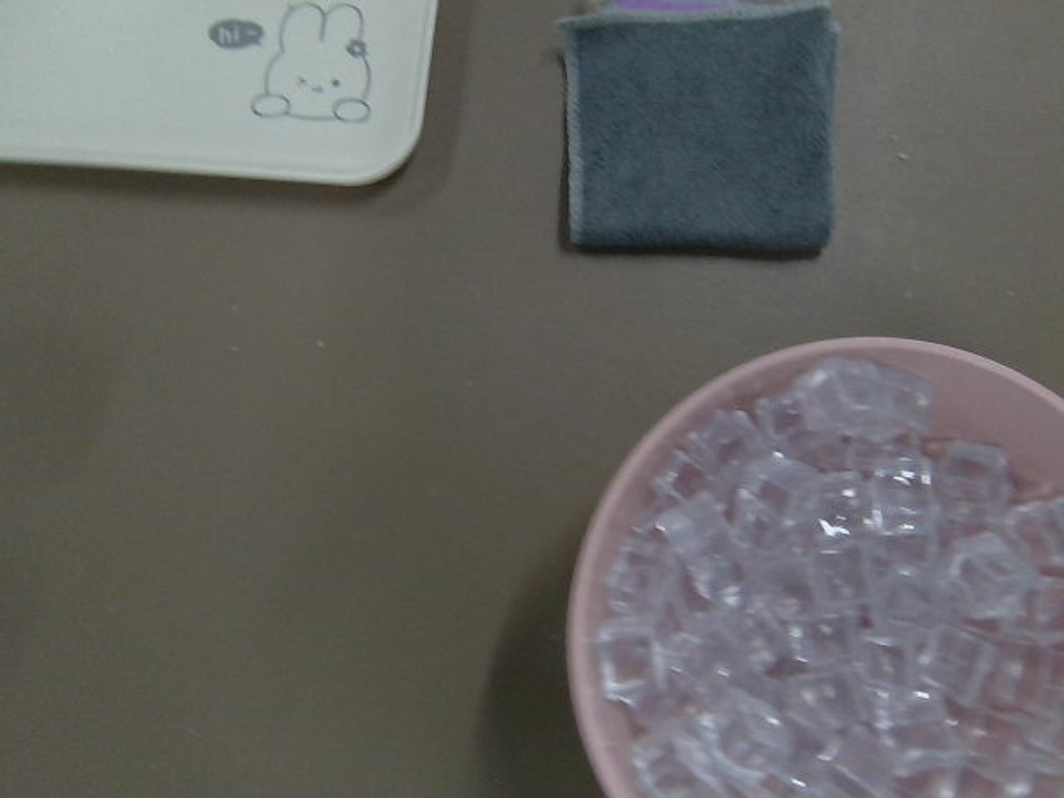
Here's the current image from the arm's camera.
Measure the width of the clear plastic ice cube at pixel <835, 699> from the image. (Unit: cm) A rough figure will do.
2 centimetres
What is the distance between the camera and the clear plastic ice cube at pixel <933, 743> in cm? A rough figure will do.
28 centimetres
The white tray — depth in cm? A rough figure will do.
39 centimetres
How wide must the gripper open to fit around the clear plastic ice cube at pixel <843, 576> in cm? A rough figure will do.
2 centimetres
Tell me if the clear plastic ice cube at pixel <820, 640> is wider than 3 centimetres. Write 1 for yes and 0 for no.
0
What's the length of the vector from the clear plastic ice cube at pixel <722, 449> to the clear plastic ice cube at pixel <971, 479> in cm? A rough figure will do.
9 centimetres
